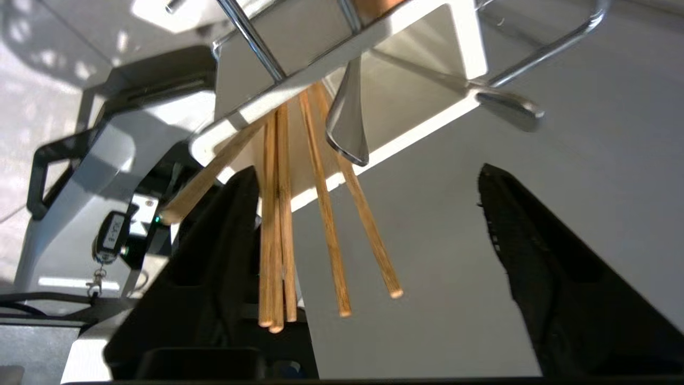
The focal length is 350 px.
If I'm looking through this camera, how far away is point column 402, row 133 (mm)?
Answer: That's 221 mm.
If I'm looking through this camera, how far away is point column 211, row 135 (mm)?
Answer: That's 194 mm.
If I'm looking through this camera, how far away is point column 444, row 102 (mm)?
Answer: That's 211 mm.
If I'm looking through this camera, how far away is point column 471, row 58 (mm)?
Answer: That's 192 mm.
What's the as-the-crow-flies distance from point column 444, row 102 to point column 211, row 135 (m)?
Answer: They're about 0.138 m apart.
